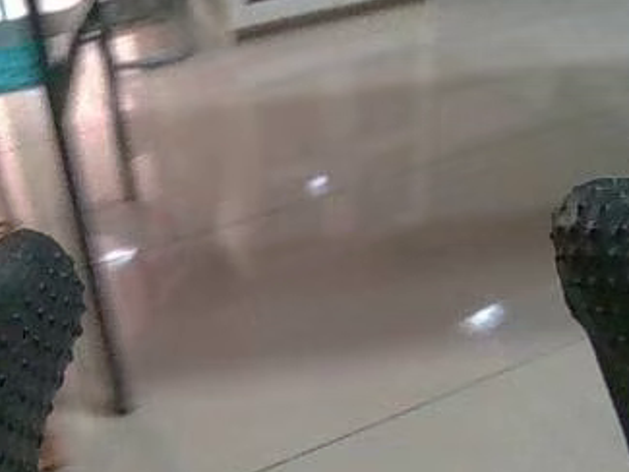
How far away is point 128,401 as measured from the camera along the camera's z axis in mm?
1084

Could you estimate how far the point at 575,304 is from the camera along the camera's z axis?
0.094m

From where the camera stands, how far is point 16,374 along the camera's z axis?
7.8 cm

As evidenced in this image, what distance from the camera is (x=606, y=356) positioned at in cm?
8.9
